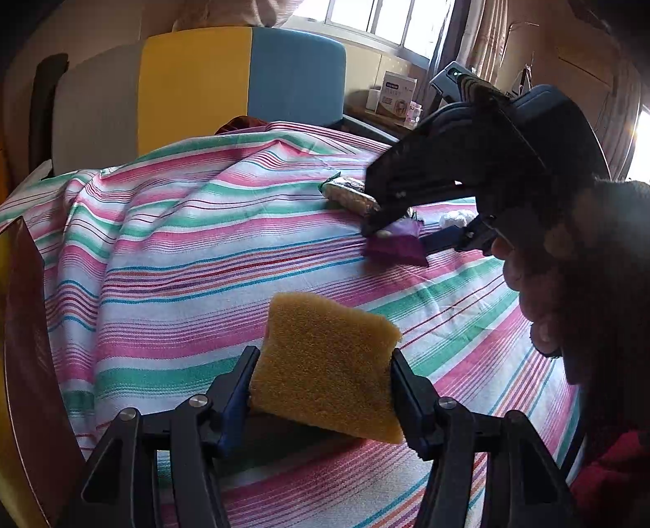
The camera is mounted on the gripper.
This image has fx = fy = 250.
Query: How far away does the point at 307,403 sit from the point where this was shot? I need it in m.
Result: Approximately 0.085 m.
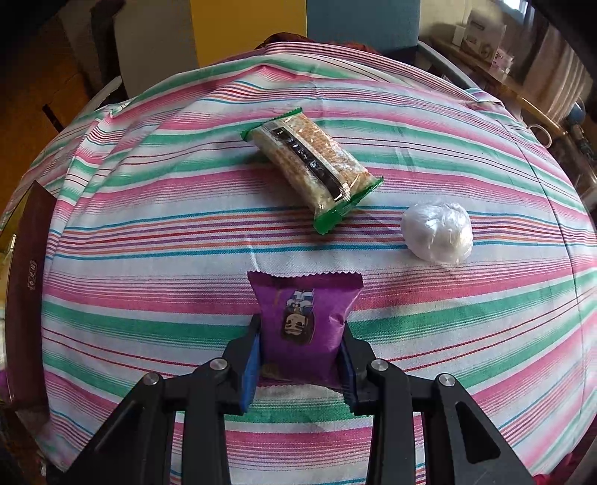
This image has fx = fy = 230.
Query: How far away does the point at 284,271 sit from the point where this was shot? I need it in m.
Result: Approximately 0.137 m.
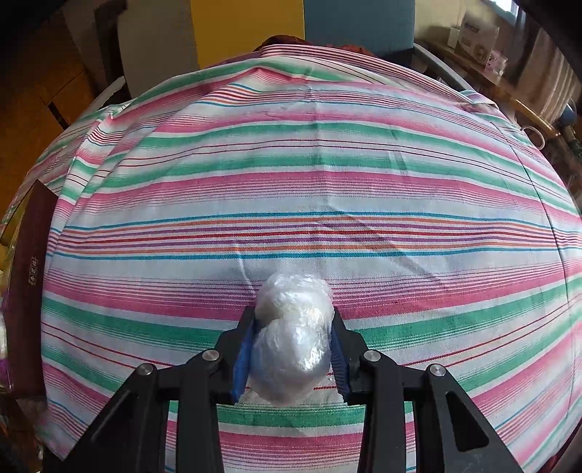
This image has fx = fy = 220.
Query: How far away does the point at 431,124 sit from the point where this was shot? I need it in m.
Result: Approximately 0.191 m.
